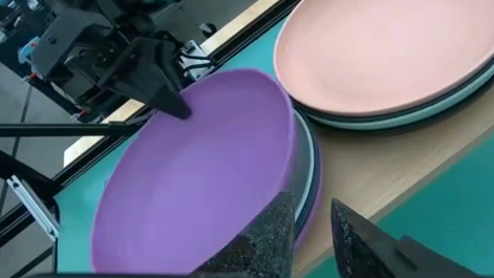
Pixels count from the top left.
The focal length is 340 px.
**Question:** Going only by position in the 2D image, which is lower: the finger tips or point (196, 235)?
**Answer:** point (196, 235)

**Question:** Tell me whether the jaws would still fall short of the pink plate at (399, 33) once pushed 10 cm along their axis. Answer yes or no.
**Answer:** yes

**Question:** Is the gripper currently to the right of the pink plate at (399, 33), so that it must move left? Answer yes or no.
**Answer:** no

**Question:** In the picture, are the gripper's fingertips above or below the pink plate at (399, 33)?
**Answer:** below

